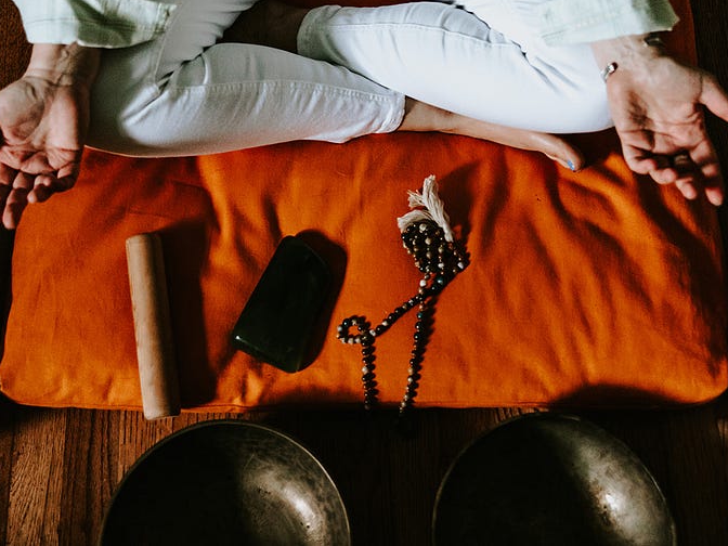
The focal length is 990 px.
I want to know how far the wooden cylinder stick at (x=153, y=326) is from the camera. Report lengths in meters. Roughly is fine. -> About 0.92 metres
how far is the white tassel at (x=427, y=209) from the wooden cylinder stick at (x=153, y=326) in real life
Report lengths in meters. Roughly is fine. -> About 0.28 metres
How far is the mala bead necklace at (x=433, y=280) from me, looking through this camera? Report lengths in meters. Roughly is fine. -> About 0.94 metres
